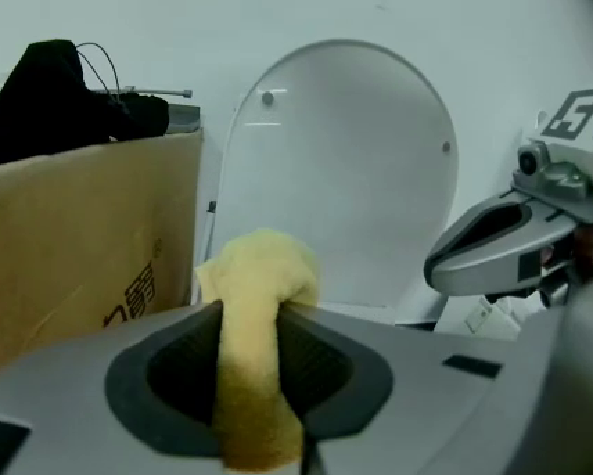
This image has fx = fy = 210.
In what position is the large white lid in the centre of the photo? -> Raised upright
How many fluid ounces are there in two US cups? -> 16 fluid ounces
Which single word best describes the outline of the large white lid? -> Oval
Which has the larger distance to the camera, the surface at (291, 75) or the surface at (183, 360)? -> surface at (291, 75)
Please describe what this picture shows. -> A robotic gripper holds a yellow cloth in front of a white lid, with a cardboard box on the left and another gripper on the right.
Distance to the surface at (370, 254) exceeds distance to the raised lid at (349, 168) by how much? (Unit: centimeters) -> 6.1
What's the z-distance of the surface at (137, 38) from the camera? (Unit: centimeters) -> 26.2
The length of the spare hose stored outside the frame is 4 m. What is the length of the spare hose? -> 4 m
